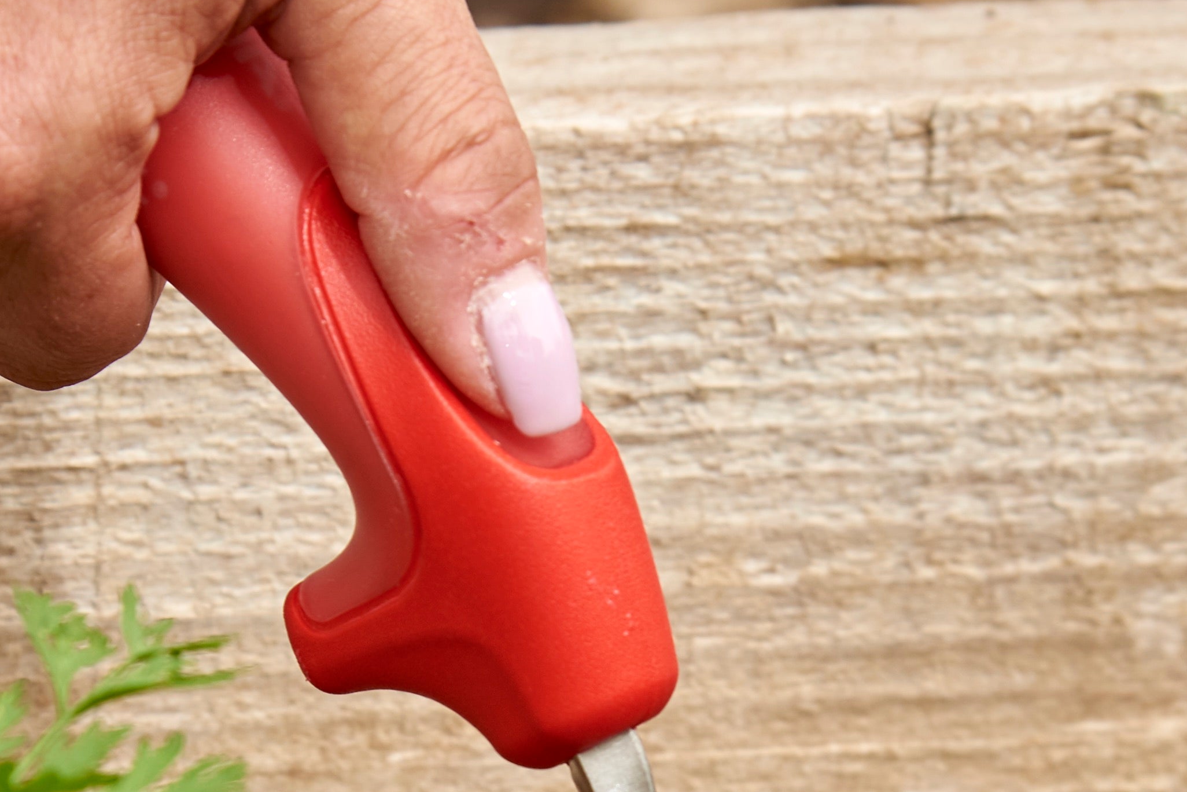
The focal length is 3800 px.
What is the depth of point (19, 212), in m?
0.396
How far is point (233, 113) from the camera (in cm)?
40.6
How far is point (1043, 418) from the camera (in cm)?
52.4
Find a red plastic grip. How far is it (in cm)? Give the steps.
Location: (412, 451)
Edge pixels: (184, 103), (599, 739)
Size in the image = sqrt((599 - 184)^2 + (739 - 103)^2) = 759 px
True size: about 8.3 cm
Depth = focal length * true size / size in the image = 3800 * 8.3 / 759 = 41.6 cm
